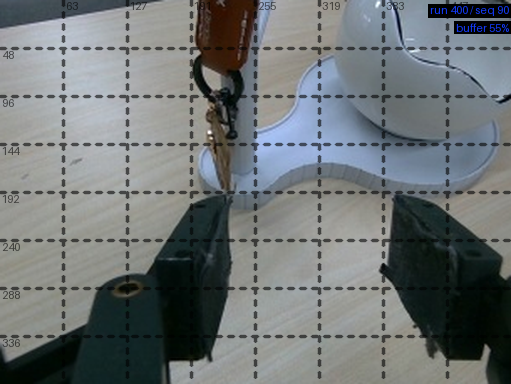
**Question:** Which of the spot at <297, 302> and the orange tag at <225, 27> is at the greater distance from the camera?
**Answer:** The spot at <297, 302>.

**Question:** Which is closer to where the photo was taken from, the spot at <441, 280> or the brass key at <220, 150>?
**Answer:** The spot at <441, 280>.

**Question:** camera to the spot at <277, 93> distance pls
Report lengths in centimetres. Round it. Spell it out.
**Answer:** Thirty-two centimetres.

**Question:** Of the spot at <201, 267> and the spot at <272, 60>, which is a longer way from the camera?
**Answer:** The spot at <272, 60>.

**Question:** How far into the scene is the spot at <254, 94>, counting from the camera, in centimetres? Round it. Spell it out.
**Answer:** Twenty centimetres.

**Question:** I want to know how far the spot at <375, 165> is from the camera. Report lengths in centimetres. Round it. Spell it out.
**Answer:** Twenty-five centimetres.

